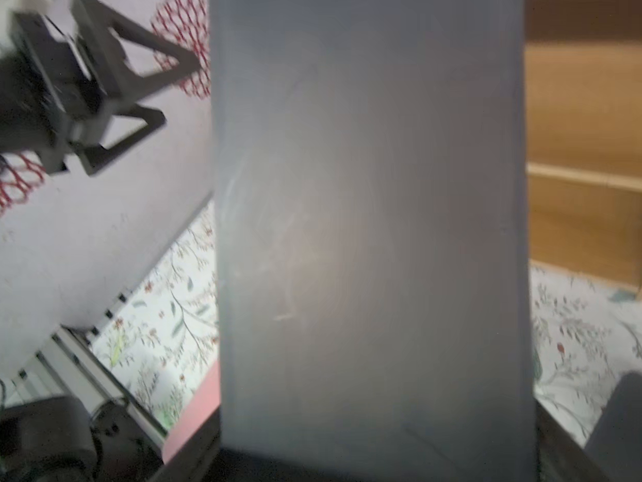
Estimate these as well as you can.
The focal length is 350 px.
i need the depth for pixel (271, 37)

Maybe 2.7 inches.

Is pixel (610, 165) more than 4 inches from where the picture was taken?

yes

Is the distance from the camera to pixel (326, 96) greater than the distance to pixel (11, 467)?

no

What is the direct line distance between pixel (326, 96) and pixel (271, 37)?

approx 0.6 inches

Compute the norm of the vector from pixel (172, 335) to pixel (610, 165).

Around 22.8 inches, point to point.

Camera distance of pixel (172, 335)?

22.4 inches.

18 inches — is pixel (37, 391) closer than that to the camera?

no

